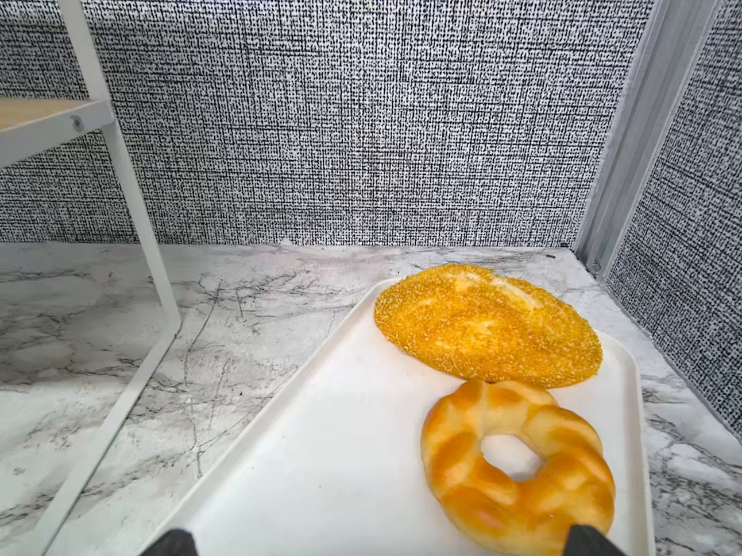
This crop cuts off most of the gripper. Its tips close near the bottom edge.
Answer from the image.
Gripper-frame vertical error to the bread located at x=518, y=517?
down 6.6 centimeters
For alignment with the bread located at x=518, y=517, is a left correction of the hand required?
no
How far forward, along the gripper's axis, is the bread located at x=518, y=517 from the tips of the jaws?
6.5 centimeters
